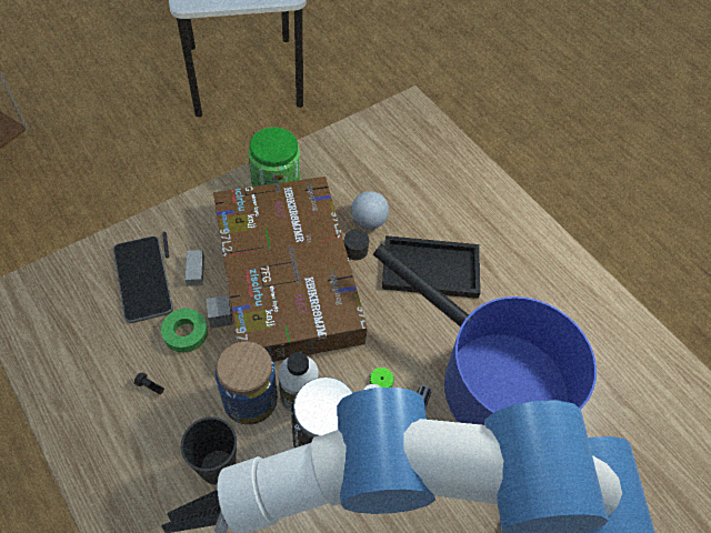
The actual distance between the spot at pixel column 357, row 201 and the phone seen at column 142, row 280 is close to 15.0 in.
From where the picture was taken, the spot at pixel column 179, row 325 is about 42.6 in away.
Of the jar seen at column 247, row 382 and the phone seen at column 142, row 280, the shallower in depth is the jar.
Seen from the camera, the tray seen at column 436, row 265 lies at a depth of 46.1 in.
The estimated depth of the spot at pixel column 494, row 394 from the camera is 41.2 in.
